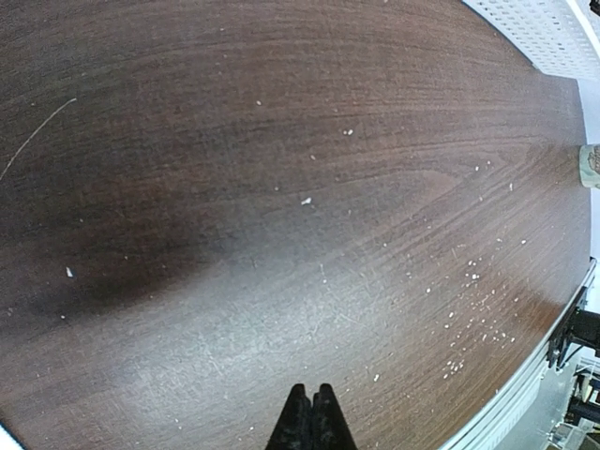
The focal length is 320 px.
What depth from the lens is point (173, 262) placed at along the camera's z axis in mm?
135

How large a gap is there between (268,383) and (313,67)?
17.7 centimetres

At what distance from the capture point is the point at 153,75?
0.12 metres

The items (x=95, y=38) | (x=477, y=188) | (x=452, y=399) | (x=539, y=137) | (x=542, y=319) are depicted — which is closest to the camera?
(x=95, y=38)

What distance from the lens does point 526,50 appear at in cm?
24.6

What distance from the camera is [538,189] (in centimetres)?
30.0

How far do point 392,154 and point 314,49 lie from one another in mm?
79

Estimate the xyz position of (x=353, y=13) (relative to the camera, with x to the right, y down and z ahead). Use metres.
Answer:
(0.029, -0.139, 0.165)

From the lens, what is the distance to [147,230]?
0.13 meters

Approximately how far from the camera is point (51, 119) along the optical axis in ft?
0.33

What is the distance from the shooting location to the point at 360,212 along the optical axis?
18.0 cm

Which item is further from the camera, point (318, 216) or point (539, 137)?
point (539, 137)

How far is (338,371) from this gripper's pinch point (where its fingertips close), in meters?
0.10

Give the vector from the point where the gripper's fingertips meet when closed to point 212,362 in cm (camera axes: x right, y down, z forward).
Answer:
(-5.0, 1.2, 5.4)

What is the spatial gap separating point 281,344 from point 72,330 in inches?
4.27

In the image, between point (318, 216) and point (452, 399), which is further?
point (452, 399)

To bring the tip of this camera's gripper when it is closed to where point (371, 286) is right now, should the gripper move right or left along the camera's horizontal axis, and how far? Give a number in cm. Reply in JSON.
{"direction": "right", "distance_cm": 3.8}

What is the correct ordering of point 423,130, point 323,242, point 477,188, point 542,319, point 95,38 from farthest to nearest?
point 542,319, point 477,188, point 423,130, point 323,242, point 95,38

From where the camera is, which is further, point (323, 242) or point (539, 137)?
point (539, 137)

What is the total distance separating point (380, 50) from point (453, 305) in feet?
0.65

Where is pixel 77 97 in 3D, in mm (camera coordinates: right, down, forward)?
(-102, -60, 105)

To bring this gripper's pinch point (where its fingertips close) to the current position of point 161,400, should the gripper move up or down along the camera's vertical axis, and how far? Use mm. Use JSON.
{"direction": "down", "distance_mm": 33}

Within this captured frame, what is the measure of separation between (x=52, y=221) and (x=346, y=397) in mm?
197

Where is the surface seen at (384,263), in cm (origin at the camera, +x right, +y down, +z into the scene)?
(4.8, 1.8, 19.2)

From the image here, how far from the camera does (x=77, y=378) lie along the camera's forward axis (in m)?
0.12

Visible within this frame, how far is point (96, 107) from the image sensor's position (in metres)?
0.11

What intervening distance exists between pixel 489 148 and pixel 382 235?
5.77 inches
